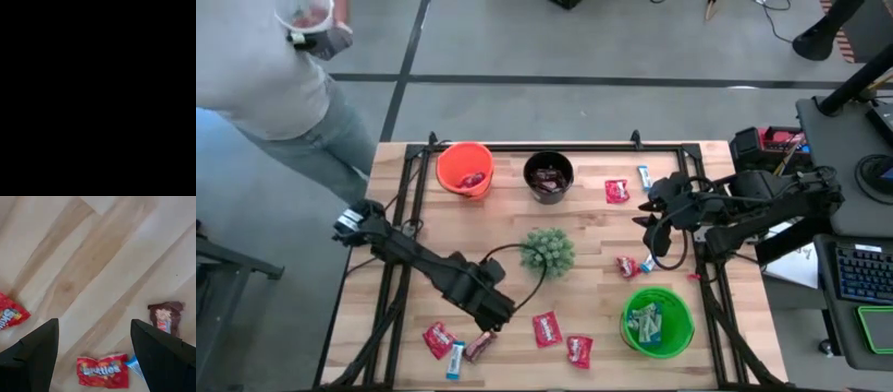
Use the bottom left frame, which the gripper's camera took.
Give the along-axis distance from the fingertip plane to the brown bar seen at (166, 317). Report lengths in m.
0.101
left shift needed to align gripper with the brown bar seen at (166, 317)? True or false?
false
